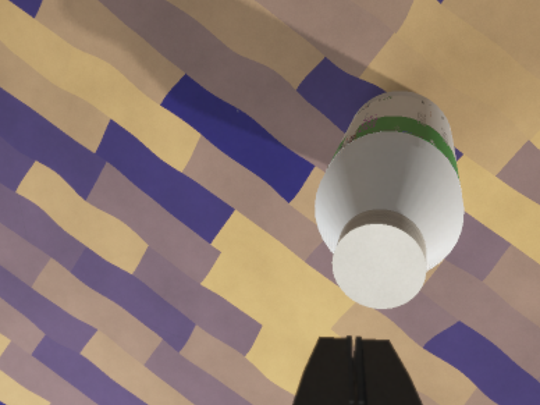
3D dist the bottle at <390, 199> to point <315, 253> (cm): 17.1
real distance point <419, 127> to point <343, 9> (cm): 10.0
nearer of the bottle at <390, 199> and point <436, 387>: bottle at <390, 199>
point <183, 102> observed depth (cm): 36.0
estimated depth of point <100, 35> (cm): 35.8
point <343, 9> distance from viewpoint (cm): 31.8
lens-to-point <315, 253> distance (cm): 37.4
